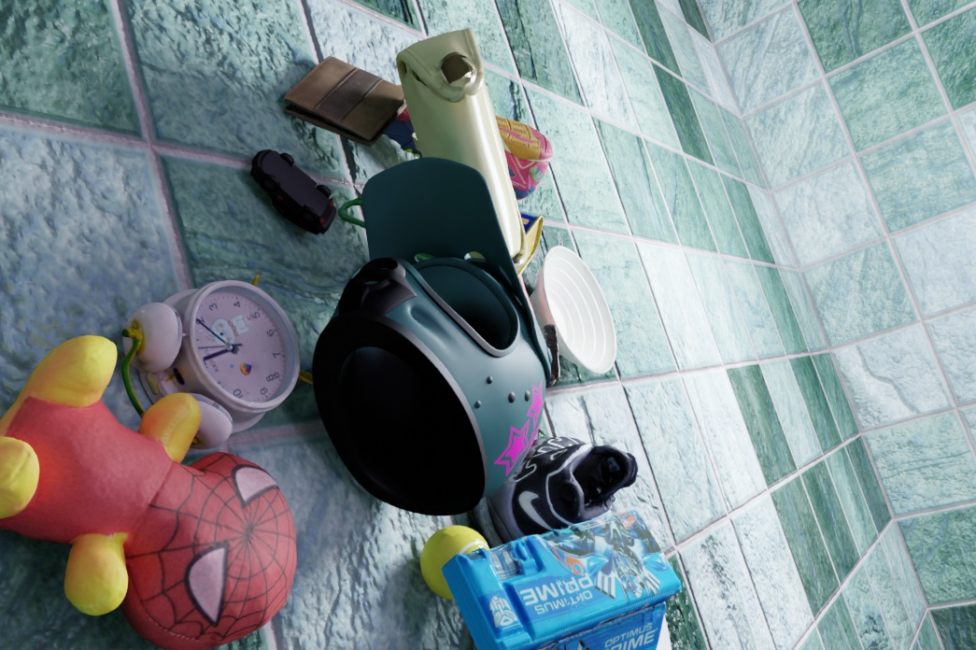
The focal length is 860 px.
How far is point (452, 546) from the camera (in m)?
0.741
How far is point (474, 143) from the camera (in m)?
0.797
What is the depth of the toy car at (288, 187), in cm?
79.0
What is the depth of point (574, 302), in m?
1.094
